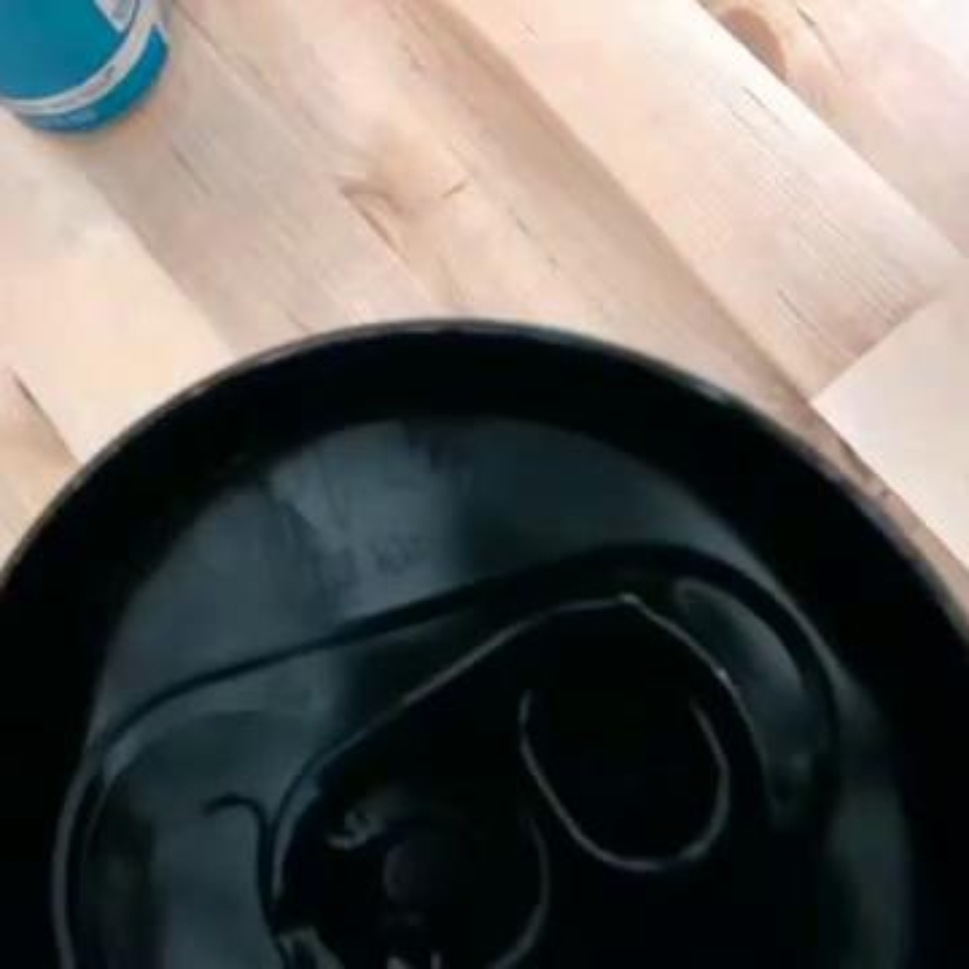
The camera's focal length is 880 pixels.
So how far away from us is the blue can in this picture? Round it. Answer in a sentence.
The range from the camera to the blue can is 8 inches.
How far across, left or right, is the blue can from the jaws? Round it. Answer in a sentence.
The TCP must translate sideways to align with the blue can, by 4 inches left.
